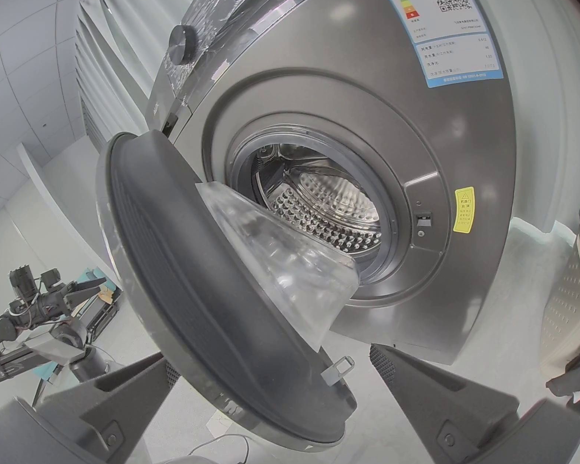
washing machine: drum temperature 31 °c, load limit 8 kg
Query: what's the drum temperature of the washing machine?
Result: 31 °c
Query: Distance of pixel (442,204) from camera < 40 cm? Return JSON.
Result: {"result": true}
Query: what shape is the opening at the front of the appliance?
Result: the opening is round.
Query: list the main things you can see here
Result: washing machine, open door, stickers, gripper fingers, curtain, robot arm
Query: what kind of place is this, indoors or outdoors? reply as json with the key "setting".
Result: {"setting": "indoors"}
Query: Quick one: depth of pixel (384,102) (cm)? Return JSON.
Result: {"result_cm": 14.5}
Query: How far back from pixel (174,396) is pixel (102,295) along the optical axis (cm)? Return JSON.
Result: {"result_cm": 94.4}
